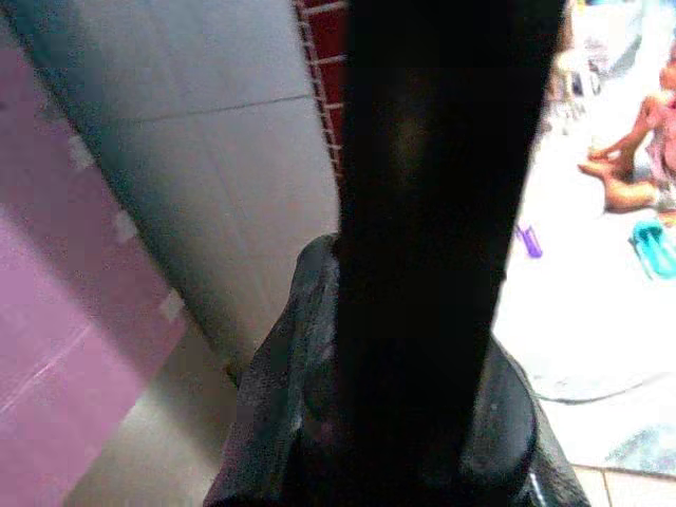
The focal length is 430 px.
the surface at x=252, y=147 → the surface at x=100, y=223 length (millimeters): 205
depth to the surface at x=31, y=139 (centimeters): 44.0
